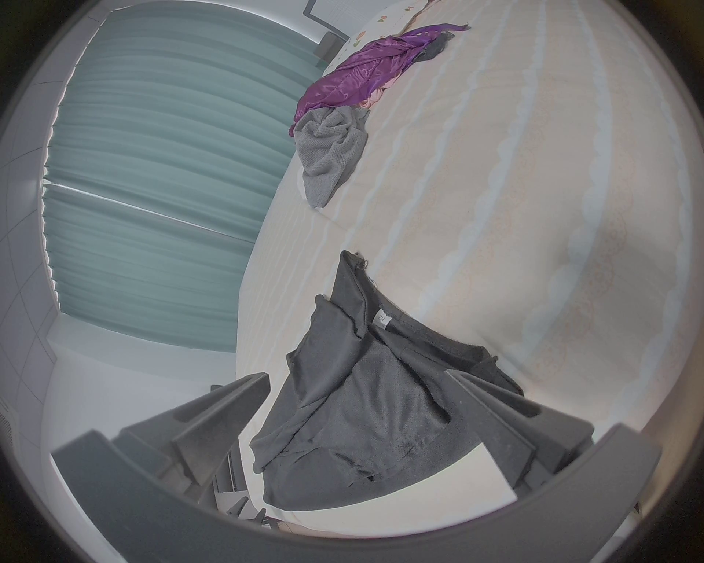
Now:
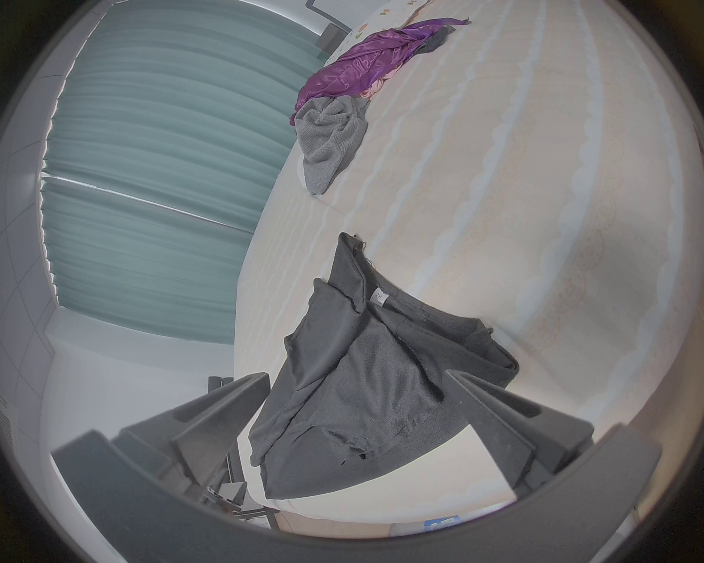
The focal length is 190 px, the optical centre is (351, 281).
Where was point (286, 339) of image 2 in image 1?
[288, 355]
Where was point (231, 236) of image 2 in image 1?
[232, 245]
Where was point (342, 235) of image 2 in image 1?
[344, 254]
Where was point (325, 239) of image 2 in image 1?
[326, 254]
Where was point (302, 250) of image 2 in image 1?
[303, 264]
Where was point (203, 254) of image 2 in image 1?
[205, 263]
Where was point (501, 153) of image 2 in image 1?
[507, 170]
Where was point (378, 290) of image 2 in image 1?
[381, 312]
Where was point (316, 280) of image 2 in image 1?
[318, 297]
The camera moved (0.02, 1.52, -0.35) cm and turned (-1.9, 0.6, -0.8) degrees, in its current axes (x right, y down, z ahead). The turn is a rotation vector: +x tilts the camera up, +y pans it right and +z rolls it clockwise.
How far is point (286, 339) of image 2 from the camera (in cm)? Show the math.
Match in image 1: (288, 355)
Lens distortion: small
Corrected for the turn = (288, 355) rotated by (1.9, -0.6, 0.8) degrees = (286, 347)
Parallax in y = 347 - 339 = 8 px, too small to triangulate
Estimated depth ≈ 28.6 cm
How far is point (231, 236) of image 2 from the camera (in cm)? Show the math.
Match in image 1: (232, 245)
Lens distortion: too large to triangulate
Estimated depth ≈ 149.3 cm
